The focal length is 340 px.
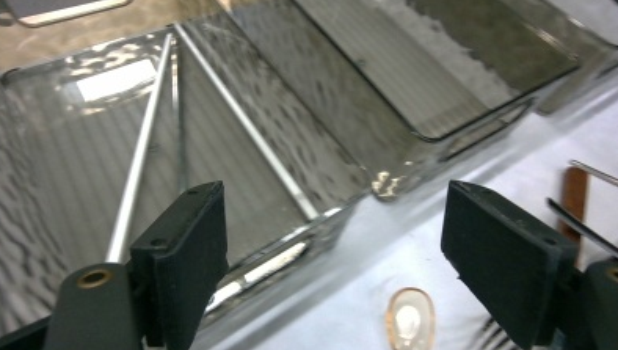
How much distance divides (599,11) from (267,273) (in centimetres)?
44.2

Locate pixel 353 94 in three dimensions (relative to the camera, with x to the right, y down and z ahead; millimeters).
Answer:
(29, -51, 217)

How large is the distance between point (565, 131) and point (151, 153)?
0.352 meters

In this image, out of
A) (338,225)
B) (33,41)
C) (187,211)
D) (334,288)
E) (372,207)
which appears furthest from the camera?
(33,41)

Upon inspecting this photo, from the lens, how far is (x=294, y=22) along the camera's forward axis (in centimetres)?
24.4

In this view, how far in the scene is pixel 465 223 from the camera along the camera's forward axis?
0.089 m

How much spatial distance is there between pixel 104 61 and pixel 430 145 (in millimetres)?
271

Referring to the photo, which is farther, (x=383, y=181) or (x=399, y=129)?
(x=383, y=181)

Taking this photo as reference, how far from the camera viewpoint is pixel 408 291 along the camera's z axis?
21.4 centimetres

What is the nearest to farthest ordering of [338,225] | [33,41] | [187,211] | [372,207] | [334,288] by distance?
[187,211] → [338,225] → [334,288] → [372,207] → [33,41]

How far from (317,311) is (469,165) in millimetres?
169

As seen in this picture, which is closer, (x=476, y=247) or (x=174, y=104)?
(x=476, y=247)

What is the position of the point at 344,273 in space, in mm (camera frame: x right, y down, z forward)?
(22, 63, 215)

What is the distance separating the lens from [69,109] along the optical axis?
25.6 centimetres

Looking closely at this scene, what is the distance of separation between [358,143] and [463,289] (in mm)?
118

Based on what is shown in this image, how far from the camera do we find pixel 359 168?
16.6 centimetres

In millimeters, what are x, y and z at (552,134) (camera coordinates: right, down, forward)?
(218, -36, 302)

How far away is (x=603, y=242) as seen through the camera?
0.756 ft

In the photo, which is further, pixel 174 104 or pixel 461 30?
pixel 461 30

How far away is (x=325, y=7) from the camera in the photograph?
36.1 cm

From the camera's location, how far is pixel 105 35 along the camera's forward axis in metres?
0.295

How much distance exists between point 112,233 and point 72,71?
155 millimetres

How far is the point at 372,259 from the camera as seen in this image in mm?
222
